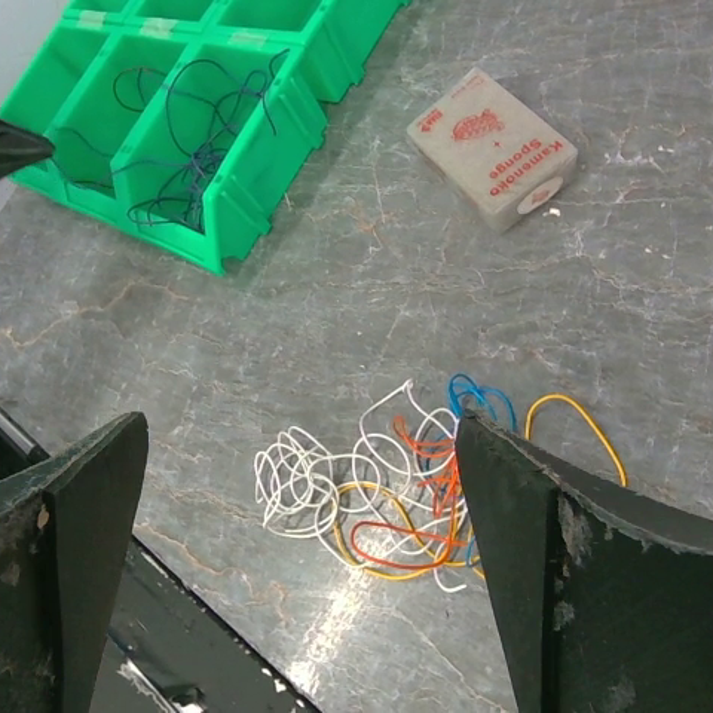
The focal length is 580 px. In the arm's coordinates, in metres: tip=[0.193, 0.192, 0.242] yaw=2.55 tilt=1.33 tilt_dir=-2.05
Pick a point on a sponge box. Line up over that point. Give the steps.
Sponge box: pixel (490, 144)
Going straight down, the gripper lands at: (474, 531)
Error right in the image ≈ 0.050 m
Error up in the image ≈ 0.250 m
Image right, in the arm's axes = (cos(yaw), sin(yaw)) = (cos(2.55), sin(2.55)) = (-0.830, 0.558)
Image up, in the arm's axes = (-sin(yaw), cos(yaw)) = (-0.558, -0.830)
Move = error right × image right + error up × image up = 0.050 × (-0.830, 0.558) + 0.250 × (-0.558, -0.830) = (-0.181, -0.180) m
Target = tip + move = (0.193, 0.192) + (-0.181, -0.180) = (0.012, 0.012) m
Length of the move = √((-0.181)² + (-0.180)²) = 0.255 m
Lined up before moving (within 0.02 m)? 0.255 ≥ 0.02, so no
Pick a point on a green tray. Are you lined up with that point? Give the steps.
Green tray: pixel (272, 45)
Going straight down, the gripper lands at: (474, 531)
Error right in the image ≈ -0.092 m
Error up in the image ≈ 0.366 m
Image right, in the arm's axes = (cos(yaw), sin(yaw)) = (cos(2.55), sin(2.55)) = (-0.830, 0.558)
Image up, in the arm's axes = (-sin(yaw), cos(yaw)) = (-0.558, -0.830)
Move = error right × image right + error up × image up = -0.092 × (-0.830, 0.558) + 0.366 × (-0.558, -0.830) = (-0.128, -0.355) m
Target = tip + move = (0.193, 0.192) + (-0.128, -0.355) = (0.065, -0.163) m
Length of the move = √((-0.128)² + (-0.355)²) = 0.377 m
Lined up (within 0.02 m)? 0.377 ≥ 0.02, so no
